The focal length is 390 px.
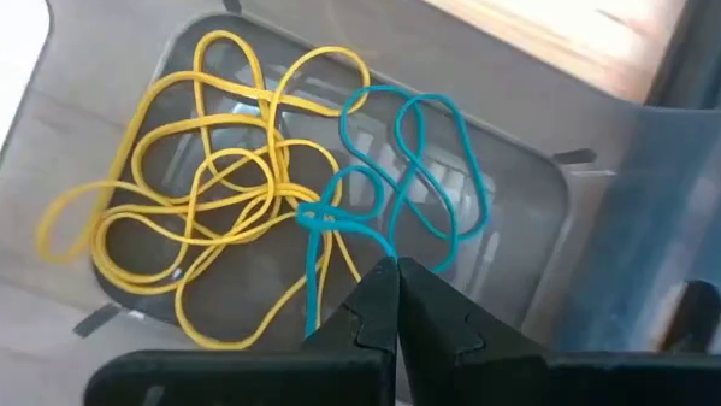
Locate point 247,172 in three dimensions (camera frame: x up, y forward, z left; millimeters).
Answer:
(12, 155, 45)

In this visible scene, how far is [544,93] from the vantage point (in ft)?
0.555

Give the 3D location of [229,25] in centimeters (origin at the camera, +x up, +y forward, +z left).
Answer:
(6.9, 15.2, 5.1)

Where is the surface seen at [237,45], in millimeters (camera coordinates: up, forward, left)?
(62, 153, 48)

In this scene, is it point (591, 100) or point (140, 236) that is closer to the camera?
point (140, 236)

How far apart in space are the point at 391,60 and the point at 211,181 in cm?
8.7

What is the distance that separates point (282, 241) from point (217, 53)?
0.255 feet

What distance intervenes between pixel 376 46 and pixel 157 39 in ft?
0.279

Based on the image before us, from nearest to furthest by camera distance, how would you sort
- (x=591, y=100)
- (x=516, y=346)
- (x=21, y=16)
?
(x=516, y=346)
(x=21, y=16)
(x=591, y=100)

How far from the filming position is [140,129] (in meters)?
0.150

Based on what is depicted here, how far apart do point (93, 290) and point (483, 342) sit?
15.3cm

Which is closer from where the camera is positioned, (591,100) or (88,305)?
(88,305)

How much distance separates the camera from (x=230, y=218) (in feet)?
0.506

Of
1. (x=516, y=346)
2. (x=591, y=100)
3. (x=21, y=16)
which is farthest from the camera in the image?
(x=591, y=100)

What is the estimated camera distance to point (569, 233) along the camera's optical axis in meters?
0.174

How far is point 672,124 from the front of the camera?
165 mm

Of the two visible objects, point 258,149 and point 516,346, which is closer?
point 516,346

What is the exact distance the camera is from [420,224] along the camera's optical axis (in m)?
0.165

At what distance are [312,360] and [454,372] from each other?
0.034 meters

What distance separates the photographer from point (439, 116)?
164 millimetres

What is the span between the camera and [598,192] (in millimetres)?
175

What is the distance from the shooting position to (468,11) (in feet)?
0.535

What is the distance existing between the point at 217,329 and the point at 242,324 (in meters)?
0.010
